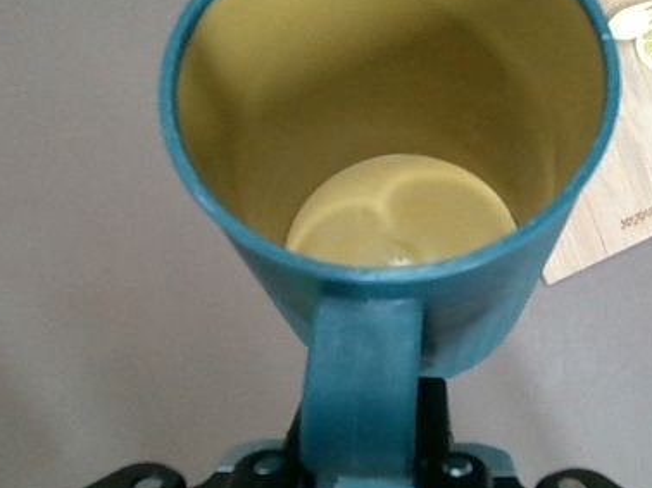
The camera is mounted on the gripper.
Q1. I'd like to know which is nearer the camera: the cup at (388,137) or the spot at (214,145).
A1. the spot at (214,145)

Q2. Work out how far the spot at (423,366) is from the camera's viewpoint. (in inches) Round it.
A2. 6 in

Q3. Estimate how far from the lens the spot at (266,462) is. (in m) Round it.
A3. 0.13 m

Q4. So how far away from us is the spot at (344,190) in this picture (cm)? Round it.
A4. 21 cm

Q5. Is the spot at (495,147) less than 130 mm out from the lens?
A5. no

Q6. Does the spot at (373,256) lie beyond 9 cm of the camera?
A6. yes

